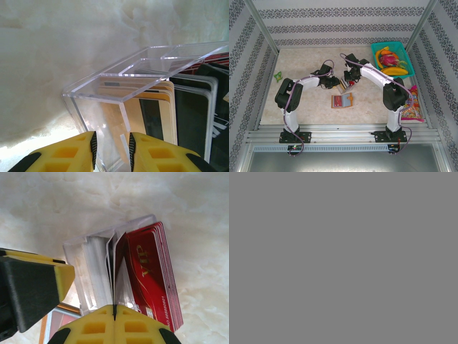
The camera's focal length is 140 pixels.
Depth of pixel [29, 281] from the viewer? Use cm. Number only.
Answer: 11
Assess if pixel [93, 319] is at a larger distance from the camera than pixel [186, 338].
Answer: No
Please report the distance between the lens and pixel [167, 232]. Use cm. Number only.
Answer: 17
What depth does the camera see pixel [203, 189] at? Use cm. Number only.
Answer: 16
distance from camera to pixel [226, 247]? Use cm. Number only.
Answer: 16
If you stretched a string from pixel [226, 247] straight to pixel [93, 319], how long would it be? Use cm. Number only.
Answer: 17
